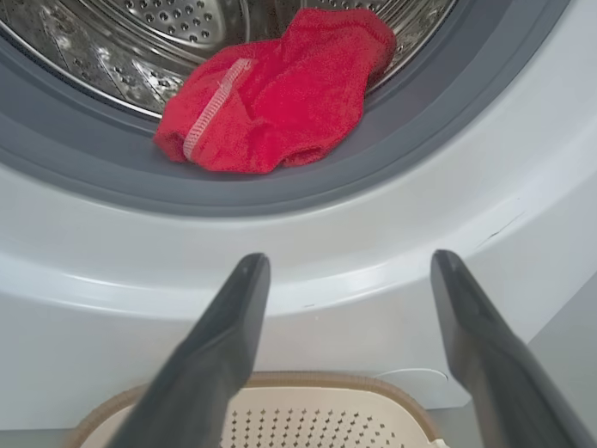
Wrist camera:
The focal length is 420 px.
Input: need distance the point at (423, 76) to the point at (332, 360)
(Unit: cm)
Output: about 24.4 centimetres
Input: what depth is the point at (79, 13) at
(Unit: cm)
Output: about 50.6 centimetres
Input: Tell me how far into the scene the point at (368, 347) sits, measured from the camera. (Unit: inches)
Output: about 13.7 inches
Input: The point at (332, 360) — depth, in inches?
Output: about 14.1 inches
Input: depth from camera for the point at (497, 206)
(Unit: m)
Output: about 0.256 metres
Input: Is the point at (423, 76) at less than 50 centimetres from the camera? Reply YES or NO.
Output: YES
